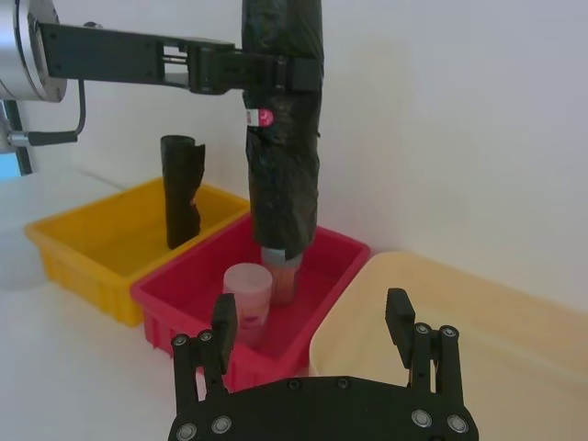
i need the depth for the spot at [549, 408]
Tell me briefly. Answer: It's about 369 millimetres away.
Compared with the spot at [16, 219], is the spot at [468, 277] closer to the camera? True or false? Answer: True.
Depth reading at the spot at [73, 304]? Tell me briefly. Answer: About 413 millimetres from the camera.
The spot at [108, 213] — depth? Tell me briefly. Answer: 510 millimetres or so.
How much distance separates the camera from the spot at [208, 163]? Tell me briefly. Answer: The depth is 577 millimetres.
